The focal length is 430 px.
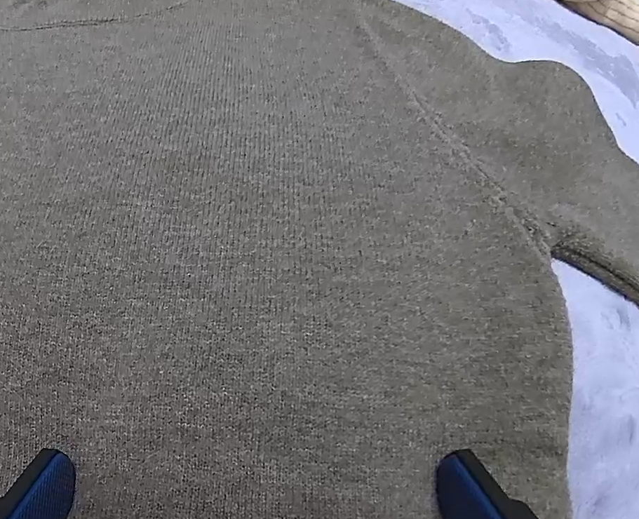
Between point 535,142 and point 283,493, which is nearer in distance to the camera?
point 283,493

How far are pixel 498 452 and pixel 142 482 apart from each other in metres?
0.094

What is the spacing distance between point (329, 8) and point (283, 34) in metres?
0.046

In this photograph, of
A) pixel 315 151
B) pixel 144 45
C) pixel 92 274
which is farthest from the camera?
pixel 144 45

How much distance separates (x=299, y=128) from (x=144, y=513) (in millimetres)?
137

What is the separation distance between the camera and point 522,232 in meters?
0.148

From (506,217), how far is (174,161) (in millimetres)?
120

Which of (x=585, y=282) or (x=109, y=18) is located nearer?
(x=585, y=282)

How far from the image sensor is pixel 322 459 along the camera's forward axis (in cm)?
9.5

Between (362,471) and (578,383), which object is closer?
(362,471)

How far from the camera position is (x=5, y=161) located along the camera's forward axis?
0.418ft

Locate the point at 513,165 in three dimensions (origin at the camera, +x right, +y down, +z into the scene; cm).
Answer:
(8.5, -4.3, 17.3)

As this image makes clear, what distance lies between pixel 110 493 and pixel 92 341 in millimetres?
40

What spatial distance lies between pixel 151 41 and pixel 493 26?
242mm

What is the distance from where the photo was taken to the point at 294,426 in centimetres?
9.8

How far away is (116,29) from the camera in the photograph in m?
0.185

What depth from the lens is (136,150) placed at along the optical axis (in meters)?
0.140

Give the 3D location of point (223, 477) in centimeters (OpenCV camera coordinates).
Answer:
(-2.1, 5.0, 8.8)

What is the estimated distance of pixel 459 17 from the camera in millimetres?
268

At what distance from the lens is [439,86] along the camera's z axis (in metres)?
0.196

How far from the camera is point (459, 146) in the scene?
0.171 metres

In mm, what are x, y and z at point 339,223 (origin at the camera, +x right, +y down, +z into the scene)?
(6, -11, 136)

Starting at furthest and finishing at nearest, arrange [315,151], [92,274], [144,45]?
1. [144,45]
2. [315,151]
3. [92,274]
